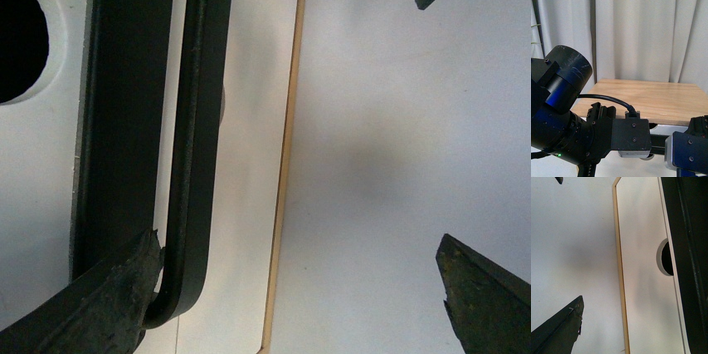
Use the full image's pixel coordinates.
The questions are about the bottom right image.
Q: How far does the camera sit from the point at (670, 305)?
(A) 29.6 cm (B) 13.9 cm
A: B
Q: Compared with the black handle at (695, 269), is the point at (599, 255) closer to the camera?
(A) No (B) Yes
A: A
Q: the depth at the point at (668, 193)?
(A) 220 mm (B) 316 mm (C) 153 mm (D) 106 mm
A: D
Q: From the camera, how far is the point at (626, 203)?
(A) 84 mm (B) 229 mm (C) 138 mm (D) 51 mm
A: B
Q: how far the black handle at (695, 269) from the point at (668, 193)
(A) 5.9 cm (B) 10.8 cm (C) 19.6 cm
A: A
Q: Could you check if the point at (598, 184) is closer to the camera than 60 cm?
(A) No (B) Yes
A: B
